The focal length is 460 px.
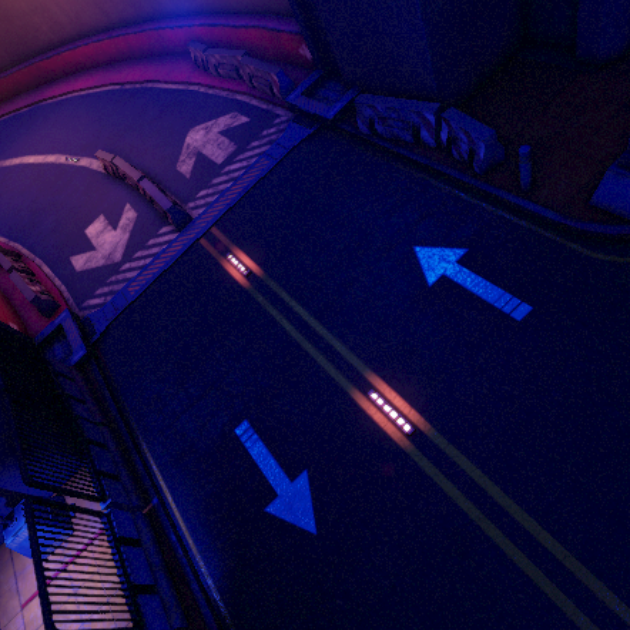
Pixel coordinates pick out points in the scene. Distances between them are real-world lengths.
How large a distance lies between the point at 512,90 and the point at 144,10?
17800 millimetres

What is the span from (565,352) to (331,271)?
5.28 metres

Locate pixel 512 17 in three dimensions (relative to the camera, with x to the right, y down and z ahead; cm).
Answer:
(464, -699, 1154)

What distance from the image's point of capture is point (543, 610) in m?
6.34

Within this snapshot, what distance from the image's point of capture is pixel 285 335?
35.2 feet

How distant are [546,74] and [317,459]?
33.9 ft

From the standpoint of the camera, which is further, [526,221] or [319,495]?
[526,221]

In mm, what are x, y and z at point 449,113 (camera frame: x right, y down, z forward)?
(2993, -4485, 10722)

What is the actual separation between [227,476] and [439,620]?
4.75 metres

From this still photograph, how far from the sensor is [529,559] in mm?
6713

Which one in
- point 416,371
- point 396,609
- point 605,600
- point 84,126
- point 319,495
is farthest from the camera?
point 84,126

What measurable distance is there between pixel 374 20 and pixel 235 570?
1237 centimetres

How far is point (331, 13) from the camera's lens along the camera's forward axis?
482 inches

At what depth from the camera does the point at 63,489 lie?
26.2 feet

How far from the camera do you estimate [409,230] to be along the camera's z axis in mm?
10855

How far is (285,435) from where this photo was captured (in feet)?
30.7

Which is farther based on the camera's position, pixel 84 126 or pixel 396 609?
pixel 84 126

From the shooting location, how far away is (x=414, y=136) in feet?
38.9

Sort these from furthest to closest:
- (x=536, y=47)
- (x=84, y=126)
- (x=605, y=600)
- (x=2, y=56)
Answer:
(x=2, y=56), (x=84, y=126), (x=536, y=47), (x=605, y=600)

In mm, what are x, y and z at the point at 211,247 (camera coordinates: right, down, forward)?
(-3099, -1967, 13553)

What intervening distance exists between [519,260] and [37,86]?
31.5 meters

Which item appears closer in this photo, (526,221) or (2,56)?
(526,221)

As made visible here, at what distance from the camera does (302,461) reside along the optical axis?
890cm
